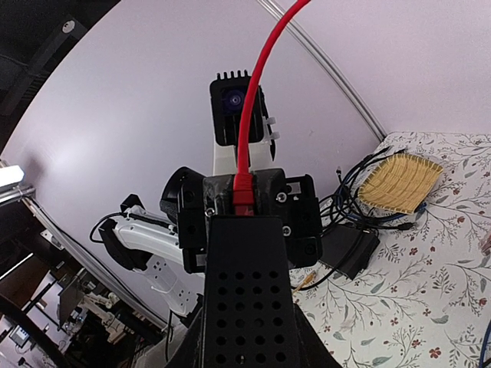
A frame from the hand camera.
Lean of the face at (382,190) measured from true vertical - 76°
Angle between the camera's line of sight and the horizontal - 13°
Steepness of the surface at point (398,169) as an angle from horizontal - 17°
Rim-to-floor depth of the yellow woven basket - 0.9in
